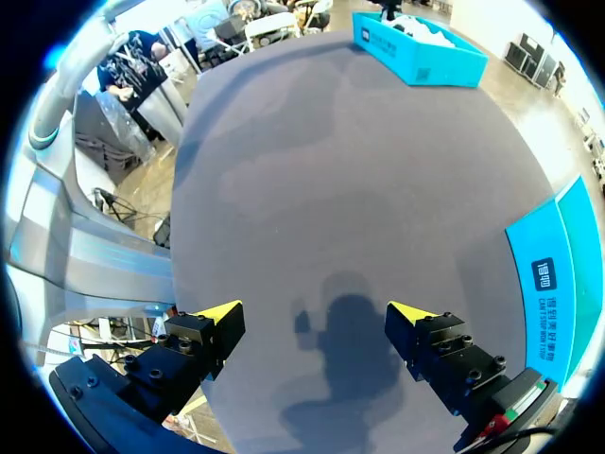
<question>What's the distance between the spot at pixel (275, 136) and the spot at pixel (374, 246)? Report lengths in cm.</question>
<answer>I get 28.9 centimeters.</answer>
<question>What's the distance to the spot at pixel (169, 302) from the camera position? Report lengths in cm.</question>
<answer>Around 60.5 centimeters.</answer>
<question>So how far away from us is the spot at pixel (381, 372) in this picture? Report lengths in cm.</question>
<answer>It's roughly 22.8 centimeters from the lens.</answer>
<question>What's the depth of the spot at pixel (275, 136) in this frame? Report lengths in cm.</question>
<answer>About 37.0 centimeters from the camera.</answer>
